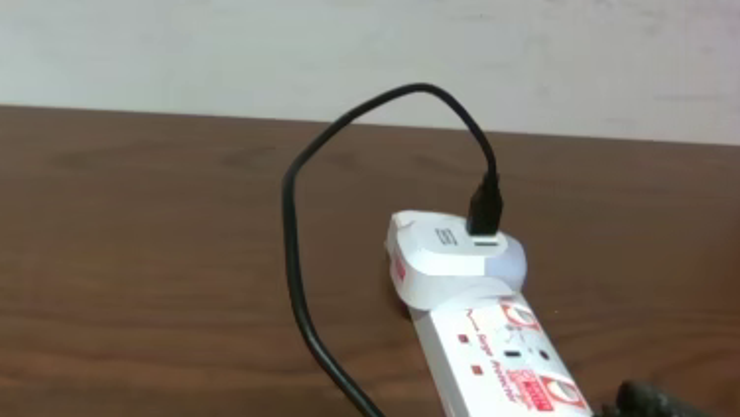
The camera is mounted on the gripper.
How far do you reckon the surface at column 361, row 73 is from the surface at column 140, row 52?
20.7 centimetres.
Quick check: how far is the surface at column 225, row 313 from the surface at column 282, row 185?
15.6 centimetres.
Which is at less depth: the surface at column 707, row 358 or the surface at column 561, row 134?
The surface at column 707, row 358.
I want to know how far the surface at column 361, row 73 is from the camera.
61.4 centimetres.
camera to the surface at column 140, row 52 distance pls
56.2 centimetres.
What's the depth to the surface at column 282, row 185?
49.5 centimetres.
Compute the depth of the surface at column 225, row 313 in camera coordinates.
36.1 centimetres.
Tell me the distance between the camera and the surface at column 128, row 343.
32.7 centimetres.
